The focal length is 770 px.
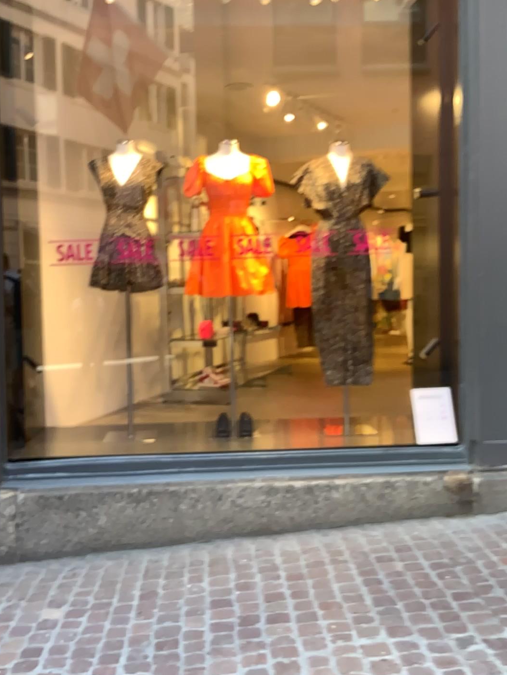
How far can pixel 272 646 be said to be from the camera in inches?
113

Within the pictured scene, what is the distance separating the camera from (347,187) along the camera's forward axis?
4.47 metres

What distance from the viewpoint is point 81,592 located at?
3.46 metres

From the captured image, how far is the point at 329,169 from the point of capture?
14.7ft

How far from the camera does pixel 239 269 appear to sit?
4368mm

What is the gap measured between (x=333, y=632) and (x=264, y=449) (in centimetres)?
140

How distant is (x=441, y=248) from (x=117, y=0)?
229cm

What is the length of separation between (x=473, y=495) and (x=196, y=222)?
212 cm

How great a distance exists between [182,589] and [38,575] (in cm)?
77

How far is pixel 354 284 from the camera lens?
4502 mm

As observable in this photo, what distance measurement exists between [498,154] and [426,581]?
7.20 feet

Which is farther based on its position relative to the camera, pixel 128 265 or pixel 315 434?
pixel 315 434

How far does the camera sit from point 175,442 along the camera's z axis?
433 cm

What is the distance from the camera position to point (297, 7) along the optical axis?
4.46 metres

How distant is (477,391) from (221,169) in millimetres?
1887

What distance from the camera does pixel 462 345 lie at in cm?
421

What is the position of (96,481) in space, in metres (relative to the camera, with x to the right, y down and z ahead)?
(-0.81, 0.74, 3.99)

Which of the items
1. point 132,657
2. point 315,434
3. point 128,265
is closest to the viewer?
point 132,657

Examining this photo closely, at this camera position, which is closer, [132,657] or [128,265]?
[132,657]

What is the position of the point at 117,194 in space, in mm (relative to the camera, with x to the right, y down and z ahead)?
(-774, -817, 4367)

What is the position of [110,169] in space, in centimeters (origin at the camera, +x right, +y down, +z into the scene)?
(-81, -96, 436)

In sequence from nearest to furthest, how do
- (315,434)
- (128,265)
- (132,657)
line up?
(132,657) < (128,265) < (315,434)
